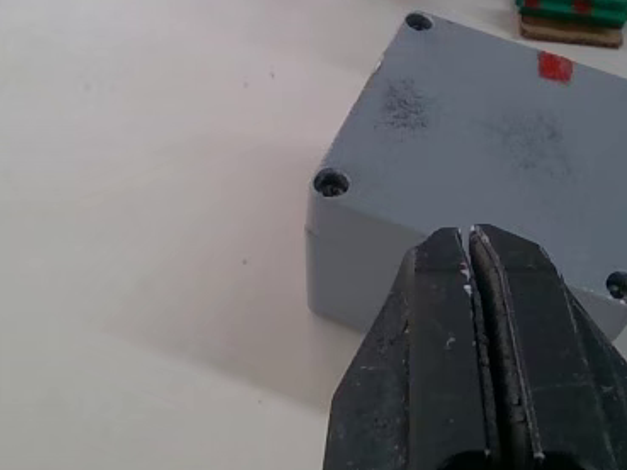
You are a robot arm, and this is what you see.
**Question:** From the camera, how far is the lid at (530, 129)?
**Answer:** 144 mm

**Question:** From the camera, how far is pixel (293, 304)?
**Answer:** 171 mm

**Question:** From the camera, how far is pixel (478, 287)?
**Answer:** 76 mm

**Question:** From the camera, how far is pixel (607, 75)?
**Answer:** 156 mm

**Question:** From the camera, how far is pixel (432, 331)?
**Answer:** 67 mm

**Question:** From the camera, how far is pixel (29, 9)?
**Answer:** 230 mm

